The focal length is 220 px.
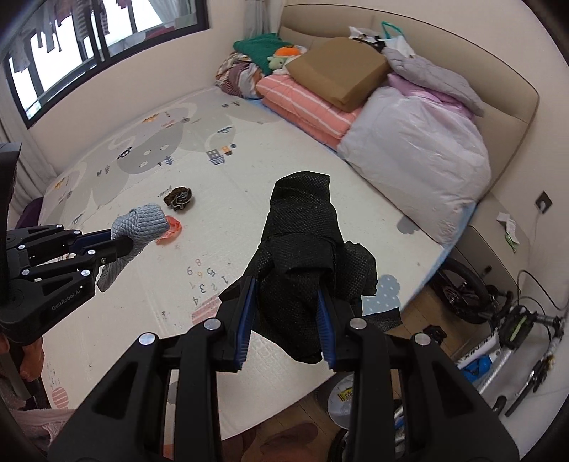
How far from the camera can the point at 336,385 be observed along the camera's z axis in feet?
1.84

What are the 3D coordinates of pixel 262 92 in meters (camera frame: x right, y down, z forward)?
(-0.108, -0.697, 0.967)

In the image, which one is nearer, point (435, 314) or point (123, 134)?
point (435, 314)

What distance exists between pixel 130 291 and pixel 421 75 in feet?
3.62

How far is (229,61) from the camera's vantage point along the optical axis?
113.5 cm

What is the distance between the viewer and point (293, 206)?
0.14 metres

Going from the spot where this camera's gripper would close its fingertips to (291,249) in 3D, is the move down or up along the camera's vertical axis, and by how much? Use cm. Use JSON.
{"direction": "up", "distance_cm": 2.5}

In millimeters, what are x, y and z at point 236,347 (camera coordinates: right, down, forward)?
(-17, 43, 70)

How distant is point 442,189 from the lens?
49.5 centimetres

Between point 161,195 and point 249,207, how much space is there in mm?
346

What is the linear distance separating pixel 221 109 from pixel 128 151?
57.0 cm

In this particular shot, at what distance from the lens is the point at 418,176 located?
0.53 meters

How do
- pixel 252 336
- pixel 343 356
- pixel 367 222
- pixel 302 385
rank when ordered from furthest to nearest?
1. pixel 367 222
2. pixel 252 336
3. pixel 302 385
4. pixel 343 356

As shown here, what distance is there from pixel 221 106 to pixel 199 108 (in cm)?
15.4

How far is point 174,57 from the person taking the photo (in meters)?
1.02

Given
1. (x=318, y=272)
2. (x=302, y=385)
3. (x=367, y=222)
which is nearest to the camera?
(x=318, y=272)

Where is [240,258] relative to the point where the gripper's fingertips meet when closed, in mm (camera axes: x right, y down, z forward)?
(-118, 44, 445)

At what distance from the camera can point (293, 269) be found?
110 millimetres

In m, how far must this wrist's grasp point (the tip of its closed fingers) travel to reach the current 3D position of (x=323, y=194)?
0.07

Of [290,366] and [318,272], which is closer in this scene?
[318,272]

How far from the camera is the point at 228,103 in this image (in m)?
1.11

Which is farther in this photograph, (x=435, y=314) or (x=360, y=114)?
(x=435, y=314)

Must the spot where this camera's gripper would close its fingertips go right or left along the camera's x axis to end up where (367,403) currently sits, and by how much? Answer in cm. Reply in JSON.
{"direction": "right", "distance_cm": 2.2}

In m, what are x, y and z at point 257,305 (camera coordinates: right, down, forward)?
(-0.014, 0.042, 0.113)

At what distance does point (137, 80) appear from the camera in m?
0.98

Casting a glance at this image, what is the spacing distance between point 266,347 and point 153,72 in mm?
1698

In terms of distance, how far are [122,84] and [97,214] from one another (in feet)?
3.34
